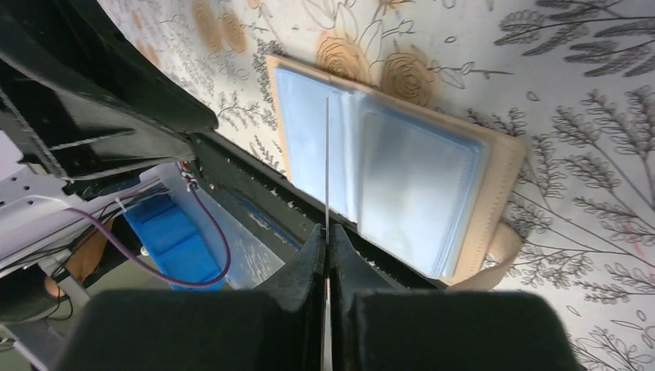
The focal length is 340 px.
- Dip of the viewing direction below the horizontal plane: 30°
